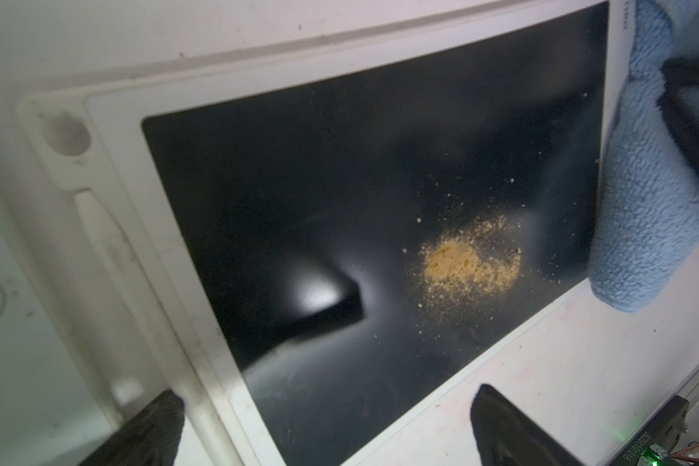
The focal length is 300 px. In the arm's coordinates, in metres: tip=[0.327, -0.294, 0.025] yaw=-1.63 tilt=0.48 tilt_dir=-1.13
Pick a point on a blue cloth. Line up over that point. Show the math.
Blue cloth: at (659, 209)
Going straight down, the gripper lands at: (308, 365)
Gap right in the picture ~ 0.180 m
Gap up in the picture ~ 0.047 m
Picture right, in the arm's axes = (cos(yaw), sin(yaw)) = (cos(-1.63), sin(-1.63)) = (-0.059, -0.998)
Picture up, in the arm's axes = (-sin(yaw), cos(yaw)) = (0.998, -0.059)
Move = gap right * picture right + gap up * picture up = 0.180 * (-0.059, -0.998) + 0.047 * (0.998, -0.059) = (0.036, -0.182) m
Target = tip + move = (0.327, -0.294) + (0.036, -0.182) = (0.363, -0.476) m
Distance to move = sqrt(0.036**2 + (-0.182)**2) = 0.186 m
Lined up before the move (within 0.02 m)? 0.186 >= 0.02, so no
